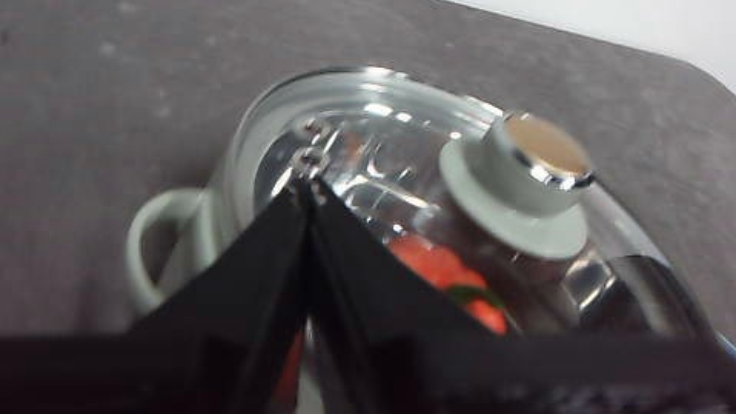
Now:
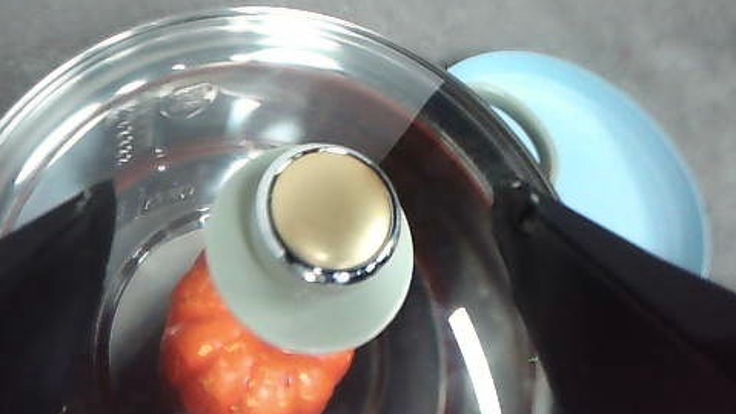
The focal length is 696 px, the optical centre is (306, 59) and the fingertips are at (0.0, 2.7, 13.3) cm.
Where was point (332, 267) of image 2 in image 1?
[557, 174]
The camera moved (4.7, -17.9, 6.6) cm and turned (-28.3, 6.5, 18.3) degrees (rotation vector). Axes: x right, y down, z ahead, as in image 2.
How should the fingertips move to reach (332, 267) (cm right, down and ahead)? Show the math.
In image 1: (557, 174)
Lens distortion: small
With the camera's turn undone = (557, 174) rotated by (28.3, -6.5, -18.3) degrees = (452, -249)
Shift in y = -249 - 267 = -516 px
Pixels from centre = -249 - 59 = -308 px
Depth = (focal length * move down - pixels from centre * move ahead) / shift = (696 * (-17.9) - (-308) * 6.6) / (-516) = (-12458.4 - (-2032.8)) / (-516) = -10425.6 / (-516) = 20.2 cm
Right of the camera = (x - centre x) * depth / focal length = (332 - 306) * 20.2 / 696 = 0.8 cm
Down from the camera = (y - centre y) * depth / focal length = (267 - 59) * 20.2 / 696 = 6.0 cm
From the fingertips = (right, down, depth) - fingertips = (0.8, 6.0, 20.2) - (0.0, 2.7, 13.3) = (0.8, 3.3, 6.9) cm
Between the fingers? no
